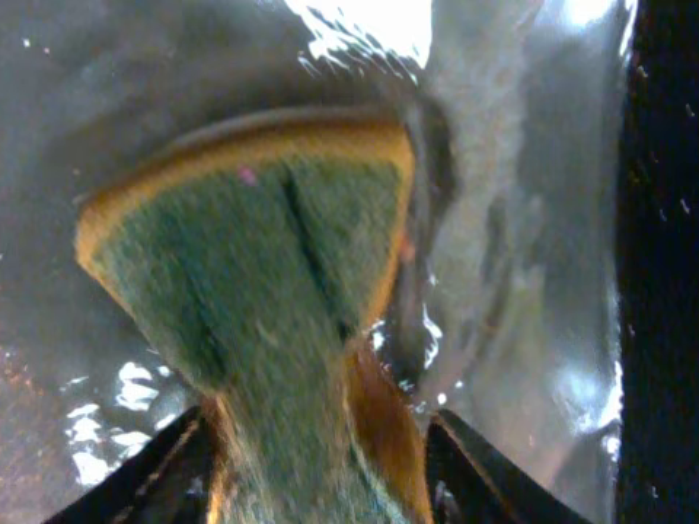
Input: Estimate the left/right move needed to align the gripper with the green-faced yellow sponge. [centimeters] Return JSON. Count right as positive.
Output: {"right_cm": -1.3}
